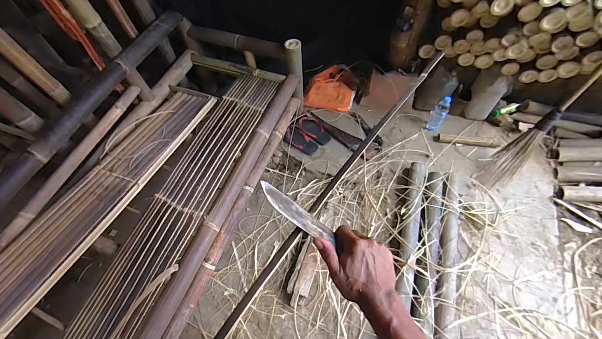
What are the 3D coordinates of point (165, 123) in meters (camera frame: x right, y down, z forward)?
(-0.608, -0.205, 1.277)

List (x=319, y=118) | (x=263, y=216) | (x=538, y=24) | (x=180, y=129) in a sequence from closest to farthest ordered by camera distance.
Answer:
(x=538, y=24) → (x=180, y=129) → (x=263, y=216) → (x=319, y=118)

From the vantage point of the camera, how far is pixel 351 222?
1362 mm

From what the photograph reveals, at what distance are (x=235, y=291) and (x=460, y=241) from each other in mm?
1022

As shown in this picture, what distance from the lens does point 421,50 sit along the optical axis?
129.7 centimetres

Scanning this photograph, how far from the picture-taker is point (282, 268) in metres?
1.275

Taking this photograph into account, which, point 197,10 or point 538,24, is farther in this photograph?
point 197,10

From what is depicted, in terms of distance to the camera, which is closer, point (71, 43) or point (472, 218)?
point (472, 218)

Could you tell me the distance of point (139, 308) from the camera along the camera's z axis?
37.05 inches

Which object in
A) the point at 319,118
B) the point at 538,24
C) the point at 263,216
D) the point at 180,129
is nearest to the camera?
the point at 538,24

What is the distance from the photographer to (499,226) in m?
1.279

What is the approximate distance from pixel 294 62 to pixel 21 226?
122.5 cm

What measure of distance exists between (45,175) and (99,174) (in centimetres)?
16.4

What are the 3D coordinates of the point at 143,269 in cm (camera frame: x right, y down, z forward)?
(-55.2, 35.1, 100.0)

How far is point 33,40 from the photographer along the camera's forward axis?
1.342 m

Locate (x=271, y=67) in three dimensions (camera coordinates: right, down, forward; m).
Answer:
(-0.173, -0.592, 1.645)

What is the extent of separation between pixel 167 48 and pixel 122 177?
672 mm

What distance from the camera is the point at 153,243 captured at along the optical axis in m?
1.042

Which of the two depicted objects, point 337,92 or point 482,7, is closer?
point 482,7

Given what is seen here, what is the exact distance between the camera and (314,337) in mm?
1140

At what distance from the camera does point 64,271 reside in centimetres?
95.6

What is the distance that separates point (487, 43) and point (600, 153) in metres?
0.788

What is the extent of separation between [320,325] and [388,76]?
3.875 ft
